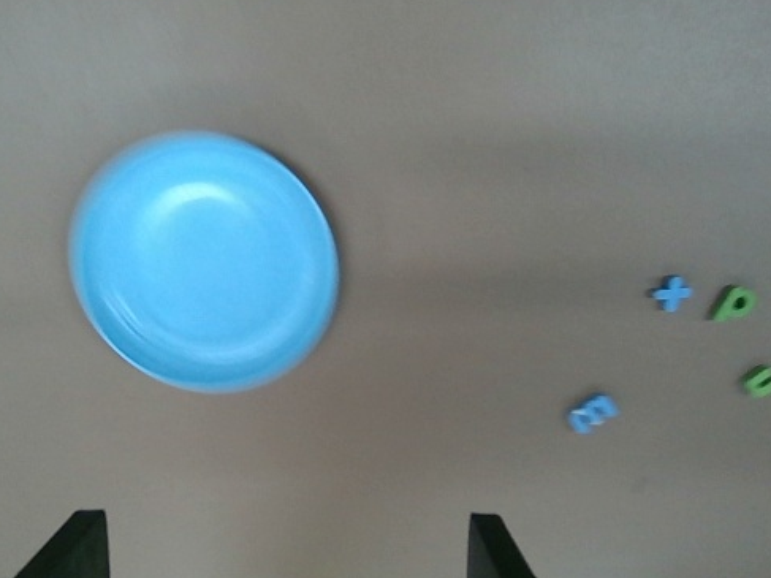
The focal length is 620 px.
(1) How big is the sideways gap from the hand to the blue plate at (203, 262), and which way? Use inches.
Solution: left by 3.5 inches
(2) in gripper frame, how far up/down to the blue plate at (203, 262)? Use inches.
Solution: up by 3.0 inches
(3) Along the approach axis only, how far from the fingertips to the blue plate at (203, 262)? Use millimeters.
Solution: approx. 330 millimeters
